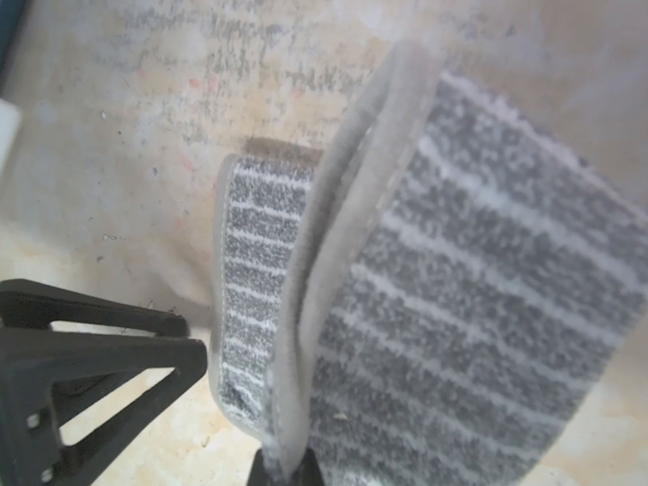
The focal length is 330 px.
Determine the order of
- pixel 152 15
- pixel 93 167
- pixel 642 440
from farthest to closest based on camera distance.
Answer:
pixel 93 167, pixel 152 15, pixel 642 440

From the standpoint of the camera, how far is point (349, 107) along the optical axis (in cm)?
14.6

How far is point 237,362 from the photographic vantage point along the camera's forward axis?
15.6cm

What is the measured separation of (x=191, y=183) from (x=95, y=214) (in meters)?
0.07

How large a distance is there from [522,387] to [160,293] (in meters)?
0.17

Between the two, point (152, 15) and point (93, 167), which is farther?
point (93, 167)

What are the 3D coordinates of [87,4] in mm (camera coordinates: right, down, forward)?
(-132, -124, 180)

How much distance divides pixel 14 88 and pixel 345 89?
21.8 cm

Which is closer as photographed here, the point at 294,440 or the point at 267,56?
the point at 294,440

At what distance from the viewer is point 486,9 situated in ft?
0.43

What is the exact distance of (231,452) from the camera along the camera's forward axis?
0.593 ft

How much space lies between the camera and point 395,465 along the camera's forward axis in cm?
9.2

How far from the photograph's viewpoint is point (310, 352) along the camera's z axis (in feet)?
0.29

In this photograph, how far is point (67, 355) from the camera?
101mm

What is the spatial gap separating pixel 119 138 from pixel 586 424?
25.2 cm

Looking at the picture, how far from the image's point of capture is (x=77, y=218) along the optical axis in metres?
0.20

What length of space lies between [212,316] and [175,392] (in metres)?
0.04

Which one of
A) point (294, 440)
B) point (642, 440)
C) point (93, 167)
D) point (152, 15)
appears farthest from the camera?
point (93, 167)

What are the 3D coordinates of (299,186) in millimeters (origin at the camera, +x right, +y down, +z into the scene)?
(-10, -21, 137)

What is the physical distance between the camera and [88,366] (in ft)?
0.35

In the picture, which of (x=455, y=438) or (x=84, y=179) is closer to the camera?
(x=455, y=438)

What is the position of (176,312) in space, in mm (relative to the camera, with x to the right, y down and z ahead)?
(-84, 37, 182)

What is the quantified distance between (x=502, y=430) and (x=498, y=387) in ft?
0.04
